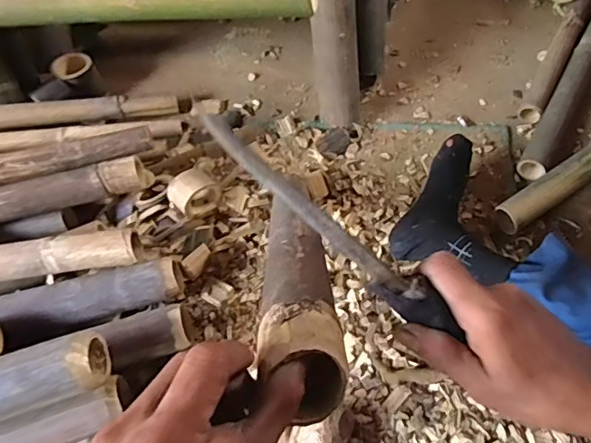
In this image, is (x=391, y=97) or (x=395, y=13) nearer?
(x=391, y=97)

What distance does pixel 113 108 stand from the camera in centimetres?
102.0

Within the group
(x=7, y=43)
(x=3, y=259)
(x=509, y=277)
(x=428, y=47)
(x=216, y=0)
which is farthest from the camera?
(x=428, y=47)

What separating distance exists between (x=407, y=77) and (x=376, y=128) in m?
0.163

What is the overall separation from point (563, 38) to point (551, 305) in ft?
2.418

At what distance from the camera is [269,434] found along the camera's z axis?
0.922ft

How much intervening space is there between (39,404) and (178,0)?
635 mm

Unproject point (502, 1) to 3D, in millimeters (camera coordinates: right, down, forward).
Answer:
(515, -549, 1186)

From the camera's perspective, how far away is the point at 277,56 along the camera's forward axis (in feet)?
3.748

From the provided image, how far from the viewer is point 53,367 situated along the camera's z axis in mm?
653

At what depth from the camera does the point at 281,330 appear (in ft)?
1.042

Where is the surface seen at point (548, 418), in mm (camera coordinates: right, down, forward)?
(158, 123, 297)

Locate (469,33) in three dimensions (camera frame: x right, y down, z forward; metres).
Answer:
(0.411, -0.444, 1.135)

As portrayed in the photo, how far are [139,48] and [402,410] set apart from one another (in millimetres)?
945

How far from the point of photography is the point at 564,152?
2.915 ft

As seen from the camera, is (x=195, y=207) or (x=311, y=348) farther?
(x=195, y=207)

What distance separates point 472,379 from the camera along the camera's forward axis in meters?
0.313

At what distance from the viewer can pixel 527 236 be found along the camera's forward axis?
0.817 m

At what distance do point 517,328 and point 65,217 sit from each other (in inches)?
31.25

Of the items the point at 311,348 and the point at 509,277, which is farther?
the point at 509,277

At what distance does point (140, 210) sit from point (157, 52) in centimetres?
43.9

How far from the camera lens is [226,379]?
10.43 inches

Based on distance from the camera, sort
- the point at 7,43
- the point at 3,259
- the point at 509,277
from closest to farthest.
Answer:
the point at 509,277 → the point at 3,259 → the point at 7,43
